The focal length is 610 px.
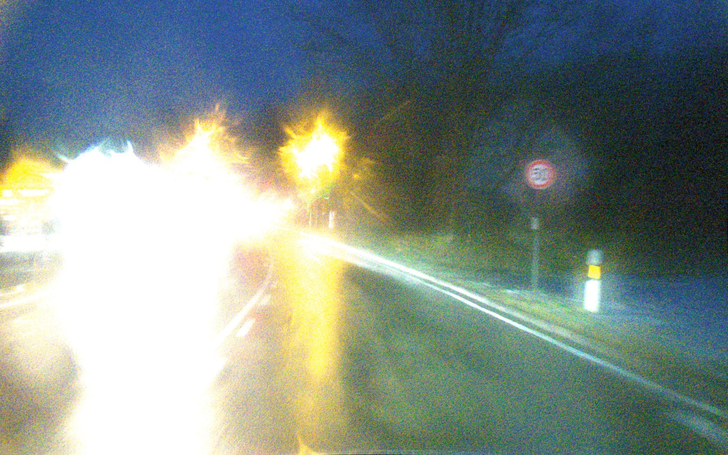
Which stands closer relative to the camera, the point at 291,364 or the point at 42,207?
the point at 291,364

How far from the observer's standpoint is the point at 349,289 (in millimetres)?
13790

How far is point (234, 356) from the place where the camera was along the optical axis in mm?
6934

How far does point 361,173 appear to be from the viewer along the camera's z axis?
130ft

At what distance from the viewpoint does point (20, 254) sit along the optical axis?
995 inches

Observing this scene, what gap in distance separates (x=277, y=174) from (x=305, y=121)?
45534 mm

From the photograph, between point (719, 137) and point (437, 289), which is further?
point (719, 137)

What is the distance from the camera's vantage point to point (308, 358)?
23.0 feet

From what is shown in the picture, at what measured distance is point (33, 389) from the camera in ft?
18.6

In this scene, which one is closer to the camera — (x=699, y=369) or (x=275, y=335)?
(x=699, y=369)

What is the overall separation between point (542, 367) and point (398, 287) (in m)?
7.82

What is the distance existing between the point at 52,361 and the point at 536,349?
556 cm

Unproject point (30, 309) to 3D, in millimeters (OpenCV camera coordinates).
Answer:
(-5846, 1411, 10556)

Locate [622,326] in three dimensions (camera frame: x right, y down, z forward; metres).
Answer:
(3.31, 1.29, 8.04)

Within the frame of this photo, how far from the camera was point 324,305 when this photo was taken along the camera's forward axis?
11392 mm

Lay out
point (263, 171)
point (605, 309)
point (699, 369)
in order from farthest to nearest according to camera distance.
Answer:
point (263, 171), point (605, 309), point (699, 369)

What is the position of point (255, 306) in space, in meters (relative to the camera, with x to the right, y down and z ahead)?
(-2.07, 1.44, 11.09)

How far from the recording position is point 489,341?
798 cm

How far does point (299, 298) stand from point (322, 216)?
51381 mm

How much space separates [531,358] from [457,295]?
5831 millimetres

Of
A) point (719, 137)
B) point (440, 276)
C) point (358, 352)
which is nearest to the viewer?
point (358, 352)

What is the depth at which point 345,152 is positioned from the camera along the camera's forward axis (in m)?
41.8

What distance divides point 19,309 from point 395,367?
730 cm
